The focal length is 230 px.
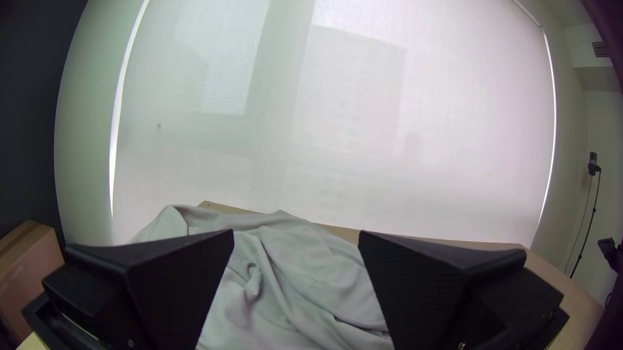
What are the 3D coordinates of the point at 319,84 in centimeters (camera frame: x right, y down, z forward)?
(5.7, -24.0, 54.0)

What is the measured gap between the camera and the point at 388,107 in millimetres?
546

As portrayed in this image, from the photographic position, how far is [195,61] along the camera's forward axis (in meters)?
0.532

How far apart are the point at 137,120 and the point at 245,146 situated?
381 mm

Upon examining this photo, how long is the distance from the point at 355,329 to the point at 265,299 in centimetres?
12.1

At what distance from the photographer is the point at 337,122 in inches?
21.85

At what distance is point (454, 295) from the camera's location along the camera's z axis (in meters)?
0.041

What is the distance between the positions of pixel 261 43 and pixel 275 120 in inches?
8.85

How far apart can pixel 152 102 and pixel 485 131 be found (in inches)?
42.22

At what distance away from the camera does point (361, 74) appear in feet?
1.749

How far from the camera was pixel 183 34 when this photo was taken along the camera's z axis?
20.34 inches

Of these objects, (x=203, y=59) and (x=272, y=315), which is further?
(x=203, y=59)

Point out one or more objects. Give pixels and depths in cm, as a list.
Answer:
- cloth [293,273]: 32.9 cm

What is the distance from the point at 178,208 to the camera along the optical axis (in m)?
0.382

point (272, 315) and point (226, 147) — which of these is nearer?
point (272, 315)

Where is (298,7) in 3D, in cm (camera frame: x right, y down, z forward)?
(0.2, -48.6, 50.3)

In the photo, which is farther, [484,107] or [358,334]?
[484,107]

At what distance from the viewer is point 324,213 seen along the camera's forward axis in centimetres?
59.0
